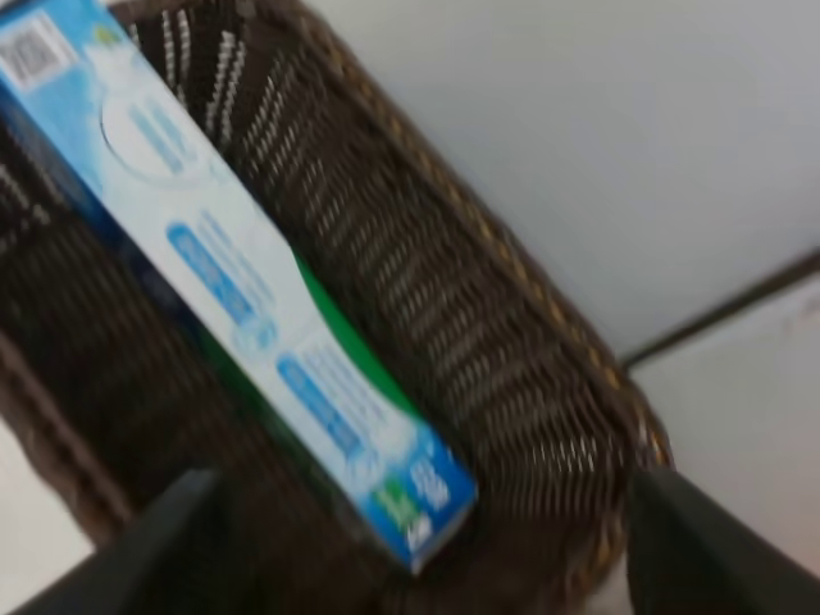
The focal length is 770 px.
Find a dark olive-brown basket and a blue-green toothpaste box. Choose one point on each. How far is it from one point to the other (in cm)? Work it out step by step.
Dark olive-brown basket: at (115, 406), depth ≈ 33.3 cm
Blue-green toothpaste box: at (86, 105), depth ≈ 24.4 cm
Difference across the image ≈ 10.8 cm
Depth difference = 33.3 - 24.4 = 8.9 cm
Straight-line distance = √(difference across the image² + depth difference²) = √(10.8² + 8.9²) = 14.0 cm
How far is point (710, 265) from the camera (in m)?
0.319
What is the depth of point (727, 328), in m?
0.308
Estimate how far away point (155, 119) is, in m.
0.254
